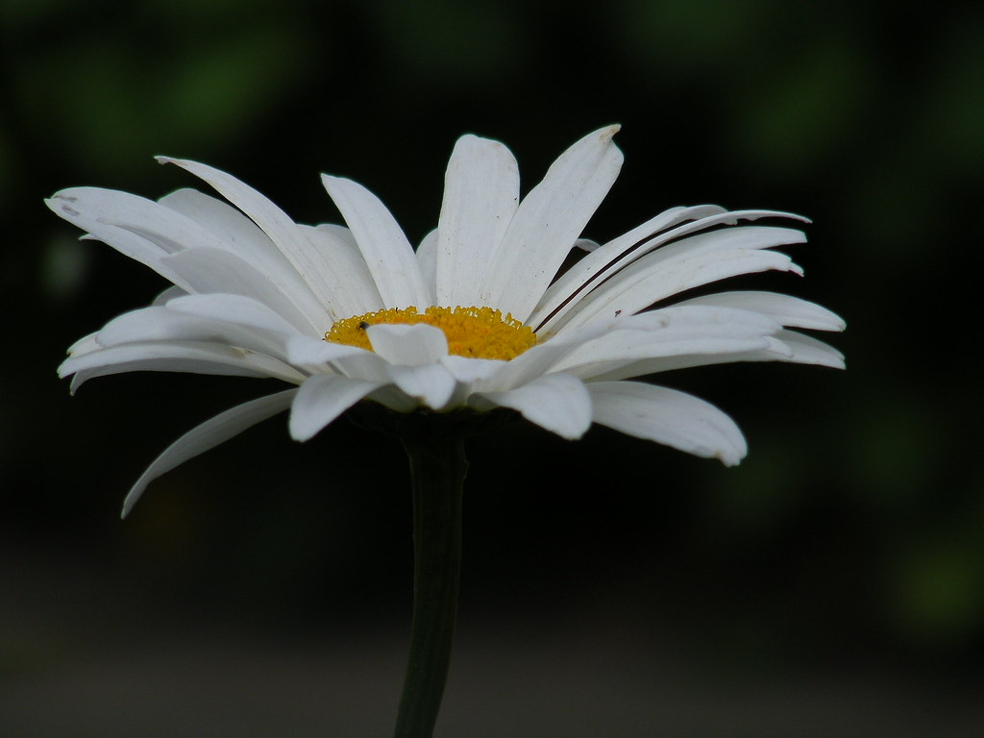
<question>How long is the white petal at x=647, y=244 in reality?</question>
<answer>3.0 cm</answer>
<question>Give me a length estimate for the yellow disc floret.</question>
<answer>2.1 cm</answer>
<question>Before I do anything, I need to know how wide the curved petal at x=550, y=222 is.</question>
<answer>0.7 cm</answer>
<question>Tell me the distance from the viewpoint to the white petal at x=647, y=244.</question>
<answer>17.3 cm</answer>
